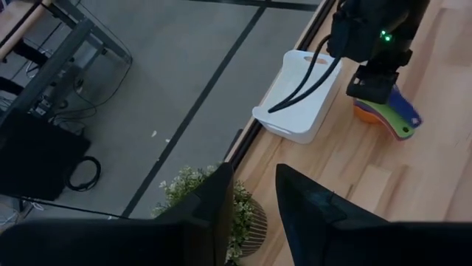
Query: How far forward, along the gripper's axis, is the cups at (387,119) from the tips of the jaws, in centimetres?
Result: Still 32.0 centimetres.
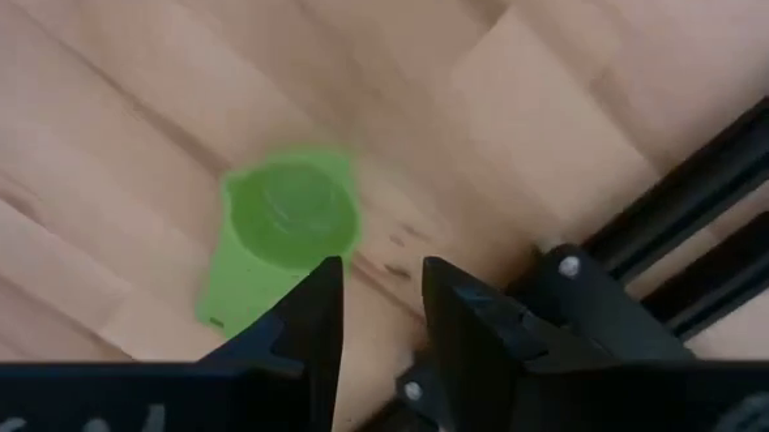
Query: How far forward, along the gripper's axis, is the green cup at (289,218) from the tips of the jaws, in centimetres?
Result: Still 8.4 centimetres.
